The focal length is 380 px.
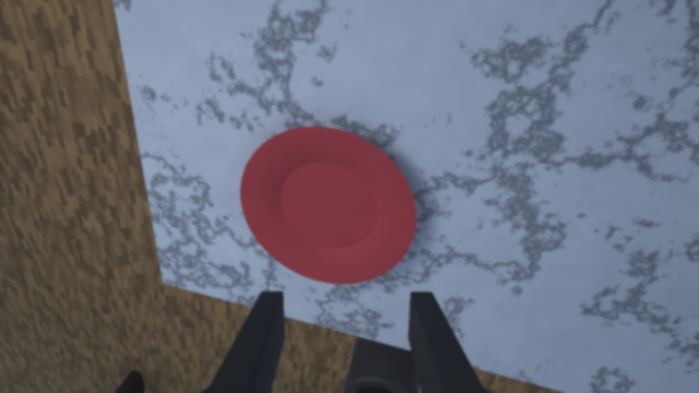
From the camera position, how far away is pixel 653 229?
11.52 inches

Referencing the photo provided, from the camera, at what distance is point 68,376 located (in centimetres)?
220.0

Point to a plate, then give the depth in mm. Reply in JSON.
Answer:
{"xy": [328, 205], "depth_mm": 344}

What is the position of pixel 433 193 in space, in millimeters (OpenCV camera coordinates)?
(71, -2, 320)

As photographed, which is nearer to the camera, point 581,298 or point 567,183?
point 567,183

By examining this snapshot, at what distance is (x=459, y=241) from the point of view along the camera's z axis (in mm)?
337

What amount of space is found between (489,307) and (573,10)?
25.8cm

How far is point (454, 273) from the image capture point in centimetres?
35.4

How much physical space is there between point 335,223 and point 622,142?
0.760ft

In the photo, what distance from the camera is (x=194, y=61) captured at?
12.21 inches

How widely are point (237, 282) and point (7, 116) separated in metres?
1.480

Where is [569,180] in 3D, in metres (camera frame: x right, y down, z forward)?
(0.169, -0.012, 0.289)

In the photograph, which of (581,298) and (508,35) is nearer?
(508,35)

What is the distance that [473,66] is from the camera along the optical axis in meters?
0.265

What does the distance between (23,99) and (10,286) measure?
44.47 inches

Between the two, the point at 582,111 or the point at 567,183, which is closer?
the point at 582,111

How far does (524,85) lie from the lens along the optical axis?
26.4 cm

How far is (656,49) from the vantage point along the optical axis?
237 mm
